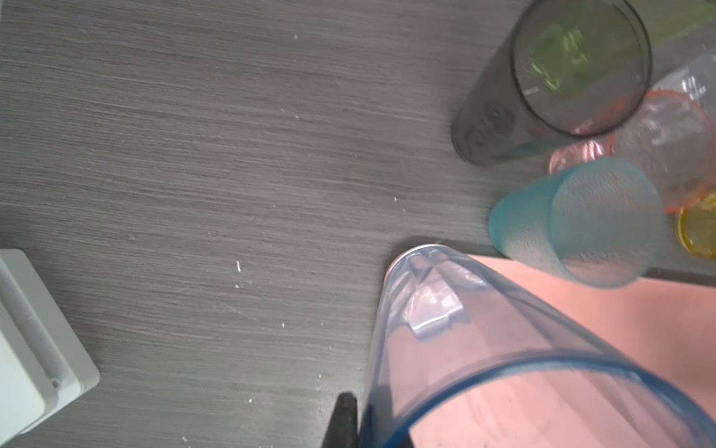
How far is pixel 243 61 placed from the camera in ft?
1.03

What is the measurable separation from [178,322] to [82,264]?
0.334ft

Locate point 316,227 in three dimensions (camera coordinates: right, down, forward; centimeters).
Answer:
(-3.9, 0.3, 31.1)

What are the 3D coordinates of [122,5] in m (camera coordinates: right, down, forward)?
(-0.223, -0.193, 0.311)

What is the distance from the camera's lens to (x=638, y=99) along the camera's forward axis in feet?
0.59

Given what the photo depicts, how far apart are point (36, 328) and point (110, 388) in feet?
0.26

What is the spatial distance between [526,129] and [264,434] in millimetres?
327

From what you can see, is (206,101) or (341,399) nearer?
(341,399)

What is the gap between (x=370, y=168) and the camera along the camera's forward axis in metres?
0.31

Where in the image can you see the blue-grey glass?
(514, 378)

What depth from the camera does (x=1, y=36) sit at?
308mm

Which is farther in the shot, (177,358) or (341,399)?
(177,358)

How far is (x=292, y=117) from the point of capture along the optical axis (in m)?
0.31

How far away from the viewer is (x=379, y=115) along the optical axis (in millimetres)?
316

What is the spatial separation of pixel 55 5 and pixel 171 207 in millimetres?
206

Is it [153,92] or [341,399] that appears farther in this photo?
[153,92]

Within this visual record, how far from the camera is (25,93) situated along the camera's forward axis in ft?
1.01

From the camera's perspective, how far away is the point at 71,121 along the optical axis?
1.008 ft
